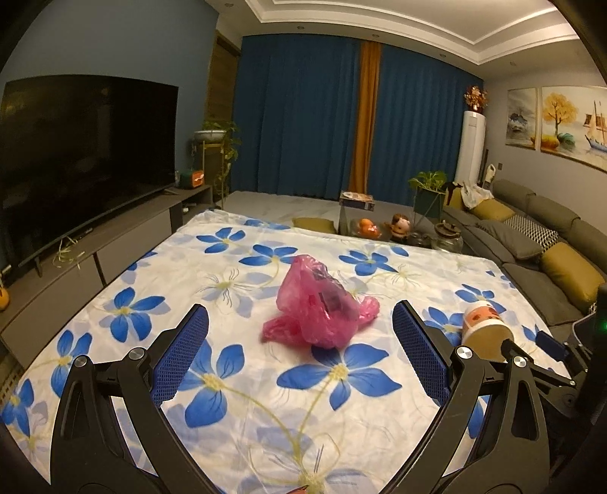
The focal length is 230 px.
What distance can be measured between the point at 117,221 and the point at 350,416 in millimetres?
1490

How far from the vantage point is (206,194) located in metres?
1.94

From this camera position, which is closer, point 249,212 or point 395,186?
point 249,212

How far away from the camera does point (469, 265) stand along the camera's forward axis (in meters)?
0.43

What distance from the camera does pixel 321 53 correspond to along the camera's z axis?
2.37 m

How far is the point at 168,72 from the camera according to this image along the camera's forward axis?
133.8 cm

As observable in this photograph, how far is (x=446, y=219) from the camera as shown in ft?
6.65

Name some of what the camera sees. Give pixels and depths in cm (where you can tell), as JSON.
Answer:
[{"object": "crumpled pink plastic bag", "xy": [323, 308], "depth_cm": 21.6}, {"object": "cup", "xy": [486, 327], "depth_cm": 17.7}, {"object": "television", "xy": [76, 152]}, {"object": "flowered cloth", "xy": [235, 380], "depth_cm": 18.4}]

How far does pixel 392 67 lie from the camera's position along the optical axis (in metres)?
2.32

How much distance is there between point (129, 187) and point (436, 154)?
355.1 cm

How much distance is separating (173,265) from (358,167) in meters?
3.03

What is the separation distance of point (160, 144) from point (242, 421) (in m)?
1.81

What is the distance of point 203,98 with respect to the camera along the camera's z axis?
2029mm

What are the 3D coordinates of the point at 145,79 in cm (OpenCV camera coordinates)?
(-119.0, -124.7, 113.4)

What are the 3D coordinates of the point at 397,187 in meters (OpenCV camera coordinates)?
(1.378, -0.778, 3.030)

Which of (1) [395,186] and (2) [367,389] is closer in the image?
(2) [367,389]

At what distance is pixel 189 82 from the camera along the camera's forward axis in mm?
1690
